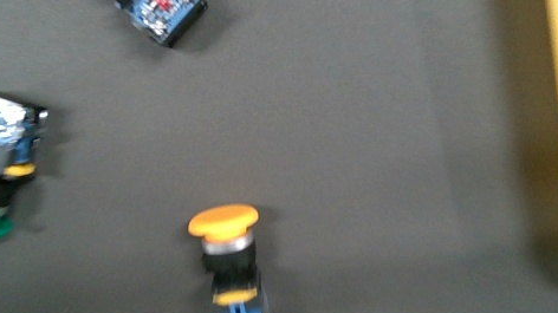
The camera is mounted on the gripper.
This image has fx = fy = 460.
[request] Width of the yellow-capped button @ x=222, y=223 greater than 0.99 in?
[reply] Yes
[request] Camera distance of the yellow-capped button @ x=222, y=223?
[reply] 9.7 in
